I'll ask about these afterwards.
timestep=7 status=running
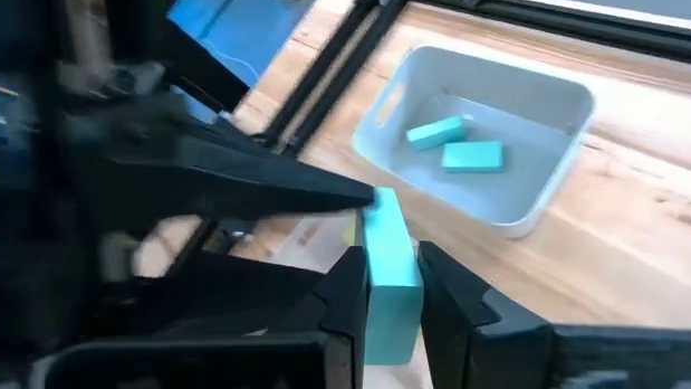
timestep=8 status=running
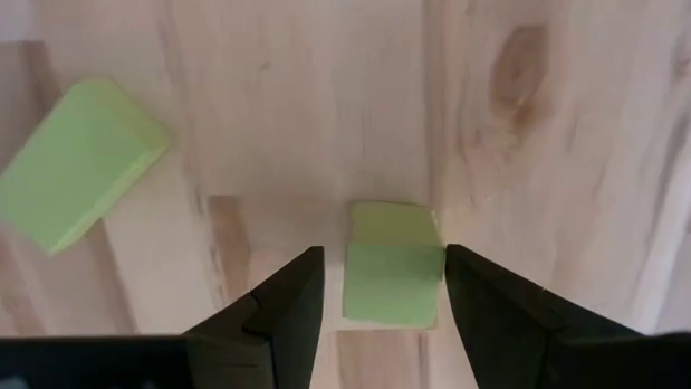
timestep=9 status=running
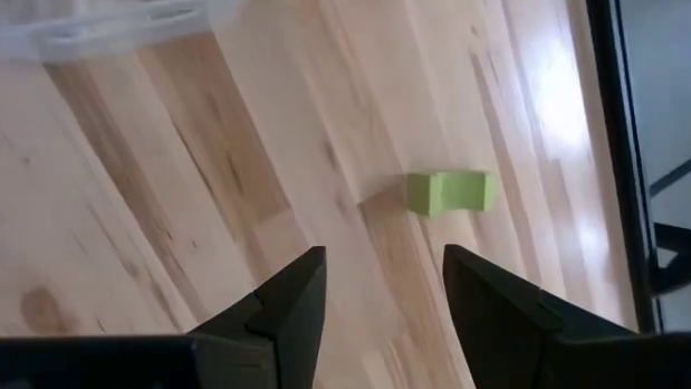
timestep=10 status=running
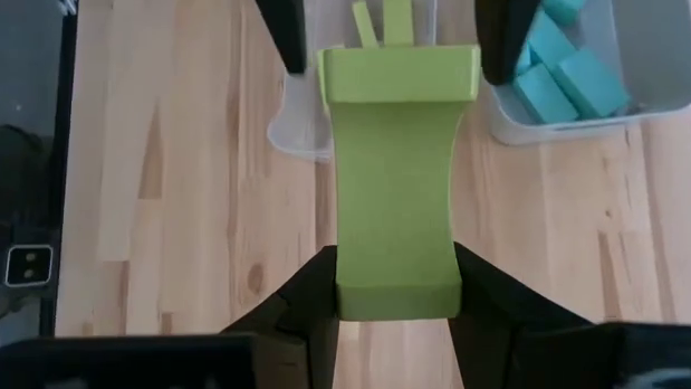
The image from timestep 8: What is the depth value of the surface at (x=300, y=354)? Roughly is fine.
8 cm
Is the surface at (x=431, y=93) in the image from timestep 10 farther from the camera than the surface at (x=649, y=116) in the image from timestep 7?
no
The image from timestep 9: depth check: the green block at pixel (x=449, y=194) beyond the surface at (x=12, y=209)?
yes
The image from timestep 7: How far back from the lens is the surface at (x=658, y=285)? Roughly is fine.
29 cm
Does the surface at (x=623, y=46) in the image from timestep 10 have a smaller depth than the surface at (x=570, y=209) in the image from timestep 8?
no
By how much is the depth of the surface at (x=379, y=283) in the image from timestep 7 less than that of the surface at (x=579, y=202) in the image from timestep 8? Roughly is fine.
4 cm
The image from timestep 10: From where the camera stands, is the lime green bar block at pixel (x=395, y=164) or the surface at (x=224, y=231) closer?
the lime green bar block at pixel (x=395, y=164)
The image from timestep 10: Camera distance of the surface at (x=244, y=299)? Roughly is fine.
39 cm
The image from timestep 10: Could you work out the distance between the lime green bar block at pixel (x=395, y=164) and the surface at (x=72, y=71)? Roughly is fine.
55 cm
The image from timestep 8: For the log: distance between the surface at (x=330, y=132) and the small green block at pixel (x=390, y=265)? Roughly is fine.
5 cm
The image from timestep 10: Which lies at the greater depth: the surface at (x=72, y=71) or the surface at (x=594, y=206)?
the surface at (x=72, y=71)
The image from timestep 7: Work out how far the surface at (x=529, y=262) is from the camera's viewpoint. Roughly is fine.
34 cm
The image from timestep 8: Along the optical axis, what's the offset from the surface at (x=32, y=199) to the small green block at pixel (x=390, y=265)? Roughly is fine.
-2 cm
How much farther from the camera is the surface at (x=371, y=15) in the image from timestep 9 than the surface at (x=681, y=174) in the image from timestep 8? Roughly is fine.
13 cm
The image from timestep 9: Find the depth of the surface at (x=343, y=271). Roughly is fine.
28 cm
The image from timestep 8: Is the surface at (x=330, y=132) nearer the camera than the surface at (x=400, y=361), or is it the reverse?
the surface at (x=330, y=132)
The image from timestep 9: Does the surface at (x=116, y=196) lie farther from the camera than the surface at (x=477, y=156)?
no
